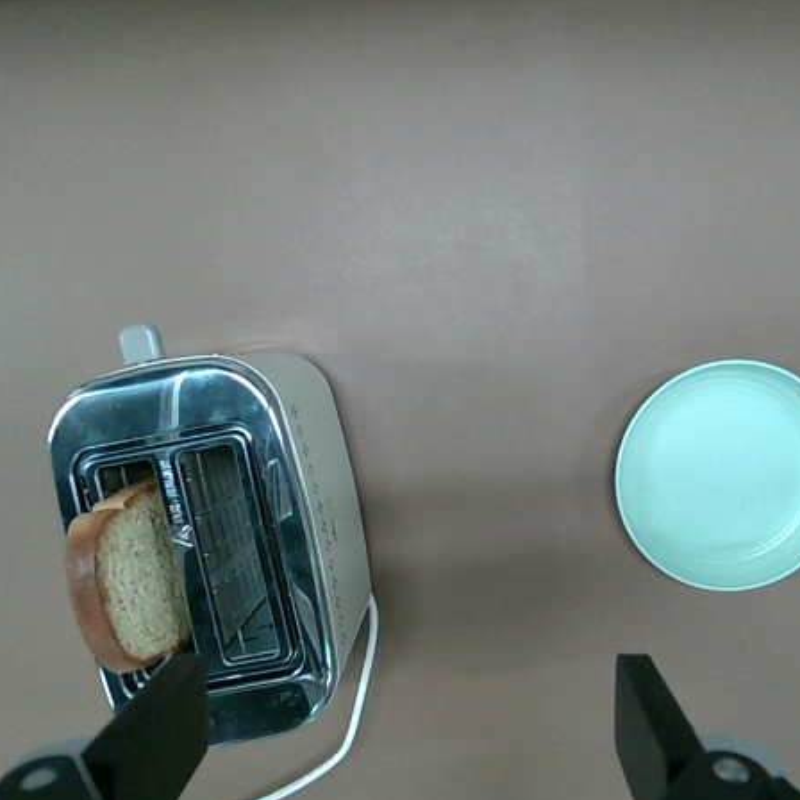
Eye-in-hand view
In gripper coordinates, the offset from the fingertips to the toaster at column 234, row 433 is 12.7 cm to the left, 2.2 cm up and 26.2 cm forward.
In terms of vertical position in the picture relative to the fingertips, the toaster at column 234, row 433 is further up.
